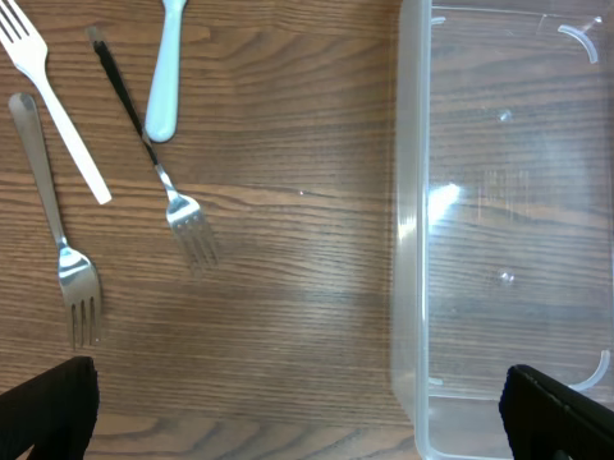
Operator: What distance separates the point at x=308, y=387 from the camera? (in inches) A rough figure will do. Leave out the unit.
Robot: 11
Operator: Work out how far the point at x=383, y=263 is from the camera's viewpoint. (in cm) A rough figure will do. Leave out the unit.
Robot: 29
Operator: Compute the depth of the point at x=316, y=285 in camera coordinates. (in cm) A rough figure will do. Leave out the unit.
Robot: 29
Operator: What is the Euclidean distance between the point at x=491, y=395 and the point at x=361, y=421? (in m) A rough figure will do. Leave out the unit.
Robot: 0.09
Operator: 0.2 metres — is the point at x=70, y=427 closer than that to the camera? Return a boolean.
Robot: True
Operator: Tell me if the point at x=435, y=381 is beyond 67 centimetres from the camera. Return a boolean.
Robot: False
